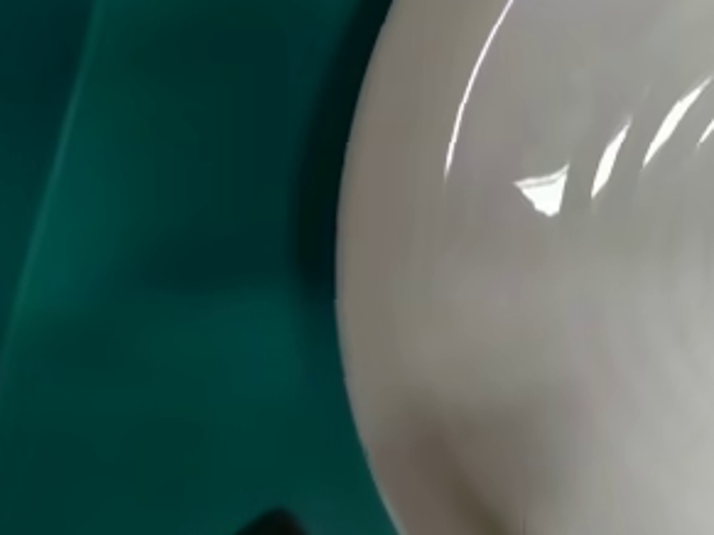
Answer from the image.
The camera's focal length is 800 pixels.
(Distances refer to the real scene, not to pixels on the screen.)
The distance of the spot at 256,87 from the spot at 575,104 is about 51 mm.
The distance between the lens and the spot at 386,445 is 121 mm.
The spot at 136,119 lies at roughly 134 mm from the camera.
Measured point to point, the spot at 359,450 and the spot at 271,38 are 70 mm apart.
The camera depth at the spot at 256,87 is 132 mm.
The z-distance from the camera to the spot at 482,531 is 129 mm.
Seen from the camera, the spot at 271,38 lies at a depth of 131 mm.
Along the camera's viewing axis, the spot at 359,450 is 141 mm out.
